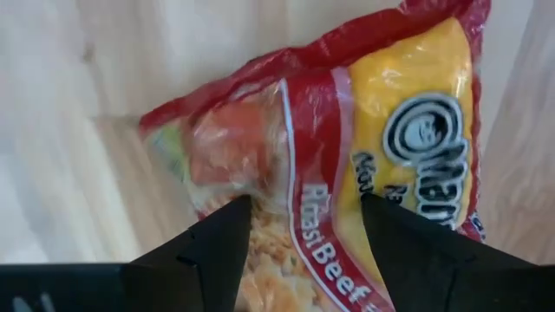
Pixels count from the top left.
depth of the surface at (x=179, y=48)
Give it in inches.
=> About 4.3 in from the camera.
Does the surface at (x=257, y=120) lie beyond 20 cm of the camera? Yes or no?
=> no
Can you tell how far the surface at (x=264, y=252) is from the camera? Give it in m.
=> I'd estimate 0.114 m.
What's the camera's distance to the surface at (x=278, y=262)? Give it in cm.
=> The surface at (x=278, y=262) sits about 11.5 cm away.
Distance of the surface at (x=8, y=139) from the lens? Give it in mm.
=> It's roughly 128 mm from the lens.
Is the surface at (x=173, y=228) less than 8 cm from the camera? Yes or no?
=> no
